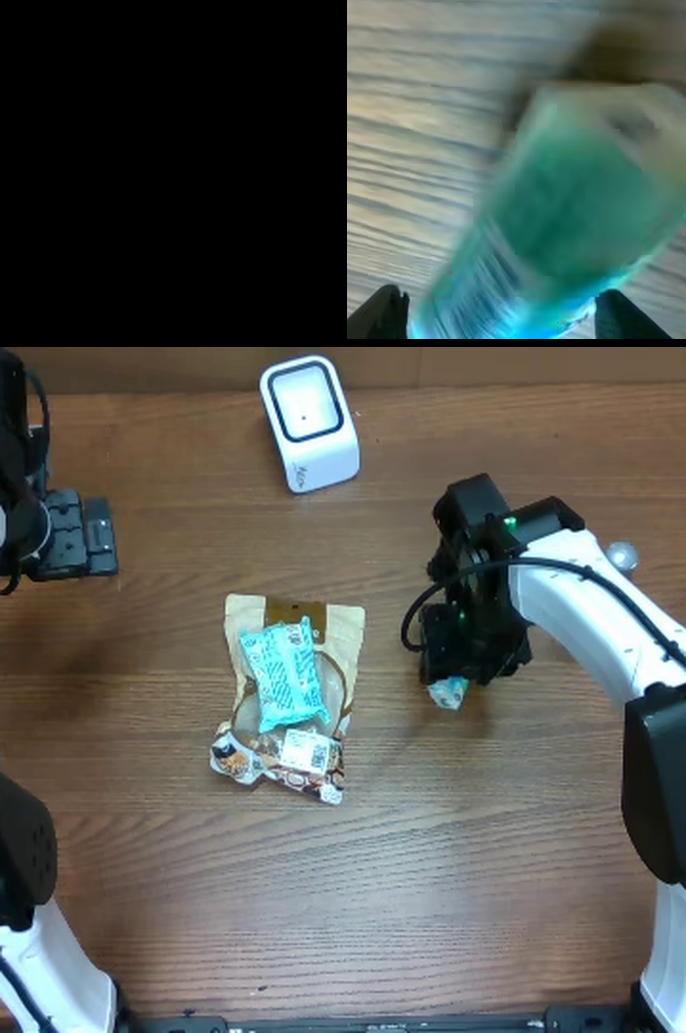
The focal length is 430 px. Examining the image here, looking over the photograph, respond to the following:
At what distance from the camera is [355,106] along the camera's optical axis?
0.427 feet

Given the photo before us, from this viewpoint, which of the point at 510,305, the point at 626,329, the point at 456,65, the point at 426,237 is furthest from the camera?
the point at 426,237

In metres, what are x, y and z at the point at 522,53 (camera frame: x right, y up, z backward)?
(0.002, 0.031, -0.112)

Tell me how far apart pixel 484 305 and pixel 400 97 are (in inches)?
2.54

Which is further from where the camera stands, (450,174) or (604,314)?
(450,174)

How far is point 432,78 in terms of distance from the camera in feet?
0.396

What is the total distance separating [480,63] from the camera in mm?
115

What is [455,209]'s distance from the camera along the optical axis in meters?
0.140

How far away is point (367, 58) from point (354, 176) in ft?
0.137

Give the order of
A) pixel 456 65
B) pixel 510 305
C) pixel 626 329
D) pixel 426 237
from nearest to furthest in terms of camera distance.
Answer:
pixel 626 329, pixel 510 305, pixel 456 65, pixel 426 237

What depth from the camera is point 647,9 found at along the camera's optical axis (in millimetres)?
101

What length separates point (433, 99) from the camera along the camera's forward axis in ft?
0.405

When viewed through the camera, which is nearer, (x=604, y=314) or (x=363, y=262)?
(x=604, y=314)

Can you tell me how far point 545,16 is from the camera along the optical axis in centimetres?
10.6

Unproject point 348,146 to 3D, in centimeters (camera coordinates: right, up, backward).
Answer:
(-5.4, 0.8, -13.7)

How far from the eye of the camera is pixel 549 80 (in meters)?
0.113

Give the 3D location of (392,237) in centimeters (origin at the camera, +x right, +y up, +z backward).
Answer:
(-4.4, -2.4, -15.1)

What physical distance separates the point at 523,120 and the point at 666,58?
4.1 cm

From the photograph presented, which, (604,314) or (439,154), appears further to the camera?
(439,154)

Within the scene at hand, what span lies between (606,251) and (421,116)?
0.068 metres

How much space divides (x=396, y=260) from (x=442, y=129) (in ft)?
0.189

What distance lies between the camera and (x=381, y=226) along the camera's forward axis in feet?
0.492
